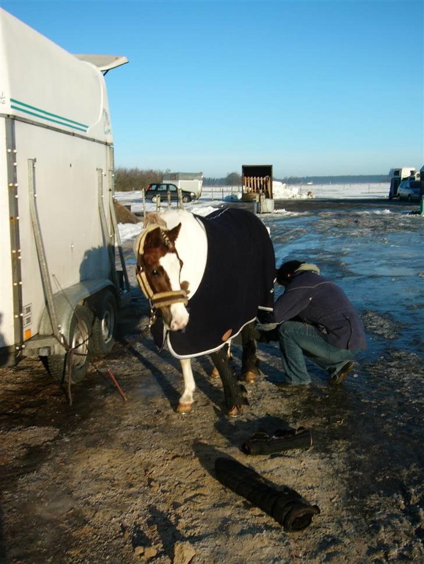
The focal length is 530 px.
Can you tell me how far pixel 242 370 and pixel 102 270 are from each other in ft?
7.93

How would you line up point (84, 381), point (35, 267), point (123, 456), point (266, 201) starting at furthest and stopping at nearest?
point (266, 201) > point (84, 381) > point (35, 267) > point (123, 456)

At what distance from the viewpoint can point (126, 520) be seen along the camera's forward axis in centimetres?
326

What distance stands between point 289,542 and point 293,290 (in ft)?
8.39

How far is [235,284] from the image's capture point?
4.67 meters

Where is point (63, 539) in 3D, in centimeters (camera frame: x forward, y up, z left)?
(309, -152, 87)

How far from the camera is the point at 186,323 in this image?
3930 millimetres

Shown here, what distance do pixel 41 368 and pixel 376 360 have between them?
3929 millimetres

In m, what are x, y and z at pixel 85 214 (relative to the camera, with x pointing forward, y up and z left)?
(6.28, 0.81, 1.50)

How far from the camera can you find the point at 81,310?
5.53m

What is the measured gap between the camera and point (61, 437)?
4414 millimetres

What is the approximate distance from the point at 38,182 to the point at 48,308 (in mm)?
1181

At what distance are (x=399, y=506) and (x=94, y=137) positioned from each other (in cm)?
533

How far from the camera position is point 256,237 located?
555 centimetres

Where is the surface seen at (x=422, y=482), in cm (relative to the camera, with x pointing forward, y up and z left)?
(366, -140, -146)

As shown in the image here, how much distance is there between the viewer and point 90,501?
11.4ft

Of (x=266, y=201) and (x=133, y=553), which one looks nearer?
(x=133, y=553)

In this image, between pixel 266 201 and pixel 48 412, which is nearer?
pixel 48 412

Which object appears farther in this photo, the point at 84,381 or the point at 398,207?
the point at 398,207

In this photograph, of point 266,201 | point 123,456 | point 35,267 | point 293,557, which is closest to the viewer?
point 293,557

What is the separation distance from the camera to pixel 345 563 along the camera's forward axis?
2.87m

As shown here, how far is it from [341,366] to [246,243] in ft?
5.17

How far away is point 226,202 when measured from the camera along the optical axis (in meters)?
44.8
